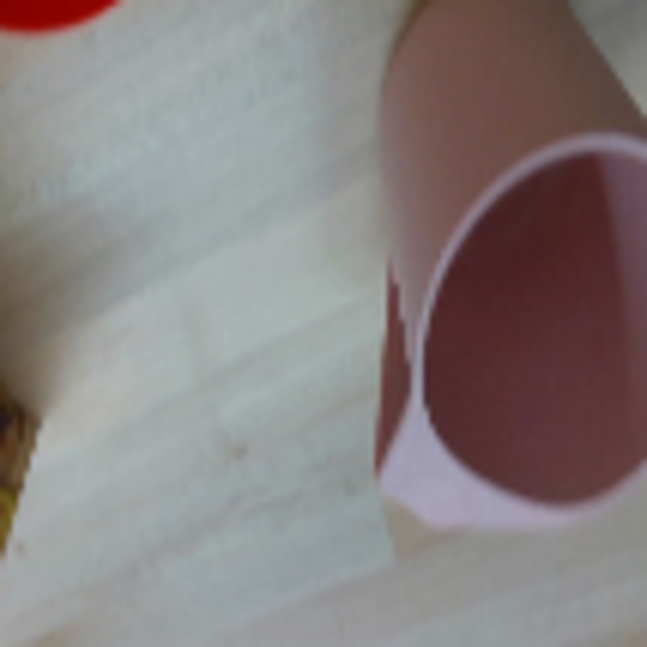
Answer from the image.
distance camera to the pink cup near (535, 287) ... 9.8 inches
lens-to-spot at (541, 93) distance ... 7.3 inches
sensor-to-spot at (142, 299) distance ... 11.2 inches
